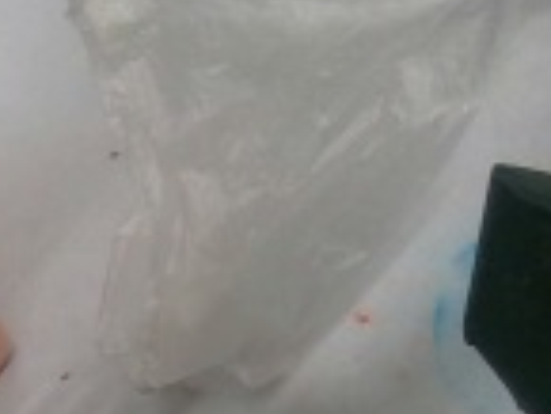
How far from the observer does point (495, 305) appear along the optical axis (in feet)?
0.36

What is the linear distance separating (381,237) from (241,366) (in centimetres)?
4.3

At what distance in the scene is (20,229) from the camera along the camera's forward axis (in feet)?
0.69

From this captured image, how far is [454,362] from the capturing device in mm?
167

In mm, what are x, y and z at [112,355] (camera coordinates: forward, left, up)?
(182, 37, -34)

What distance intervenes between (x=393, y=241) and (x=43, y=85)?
0.397 ft

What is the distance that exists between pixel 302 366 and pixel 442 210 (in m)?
0.05

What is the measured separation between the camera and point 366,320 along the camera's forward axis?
17.6 cm

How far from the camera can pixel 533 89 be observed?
0.676ft

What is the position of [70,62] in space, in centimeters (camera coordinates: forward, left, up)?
(25.0, 6.3, 4.4)

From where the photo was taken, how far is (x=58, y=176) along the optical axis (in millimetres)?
222

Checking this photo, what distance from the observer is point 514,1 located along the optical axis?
8.84 inches

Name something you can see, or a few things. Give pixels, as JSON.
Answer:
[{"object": "bag", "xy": [252, 161]}]

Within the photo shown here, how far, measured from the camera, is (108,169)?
0.716 feet
